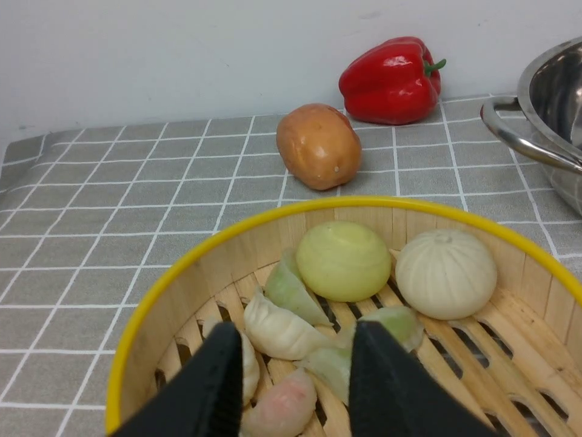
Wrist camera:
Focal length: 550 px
how wide the red pepper is? Report lengths in meters.
0.087
Depth of the red pepper from the viewer? Report lengths in meters.
0.476
